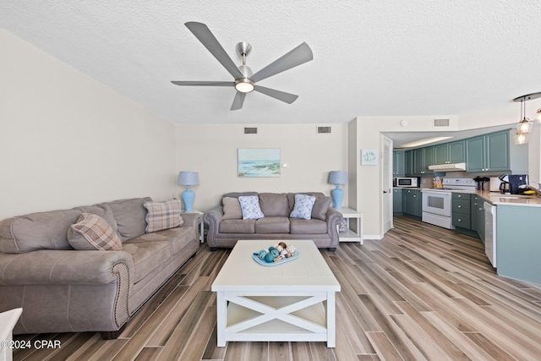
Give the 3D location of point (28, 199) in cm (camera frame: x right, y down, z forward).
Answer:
(-211, 16, 172)

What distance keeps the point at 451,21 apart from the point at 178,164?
172 inches

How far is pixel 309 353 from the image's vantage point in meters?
1.38

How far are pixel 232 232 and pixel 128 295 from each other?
1760 mm

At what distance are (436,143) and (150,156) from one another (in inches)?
253

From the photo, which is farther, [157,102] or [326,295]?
[157,102]

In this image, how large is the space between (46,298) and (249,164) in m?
3.19

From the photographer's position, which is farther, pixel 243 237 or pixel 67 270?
pixel 243 237

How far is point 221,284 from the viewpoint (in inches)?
55.4

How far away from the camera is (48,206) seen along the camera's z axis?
6.15ft

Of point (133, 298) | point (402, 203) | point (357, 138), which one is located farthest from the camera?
point (402, 203)

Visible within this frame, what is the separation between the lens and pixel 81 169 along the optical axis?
220 centimetres

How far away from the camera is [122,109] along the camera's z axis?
278 cm

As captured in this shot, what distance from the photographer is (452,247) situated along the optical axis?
3391 millimetres

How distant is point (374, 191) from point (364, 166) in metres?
0.51

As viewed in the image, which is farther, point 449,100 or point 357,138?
point 357,138

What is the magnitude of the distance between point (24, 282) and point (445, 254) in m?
4.78

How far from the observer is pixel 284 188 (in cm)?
416

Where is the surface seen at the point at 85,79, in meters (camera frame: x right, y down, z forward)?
(-2.09, -1.14, 2.23)

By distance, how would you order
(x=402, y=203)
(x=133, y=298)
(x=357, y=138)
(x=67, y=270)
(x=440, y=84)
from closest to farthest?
1. (x=67, y=270)
2. (x=133, y=298)
3. (x=440, y=84)
4. (x=357, y=138)
5. (x=402, y=203)

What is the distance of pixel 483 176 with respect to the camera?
4.34m

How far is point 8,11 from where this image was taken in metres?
1.40

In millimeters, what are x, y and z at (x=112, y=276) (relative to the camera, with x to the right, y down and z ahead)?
(-1136, 685, 1412)
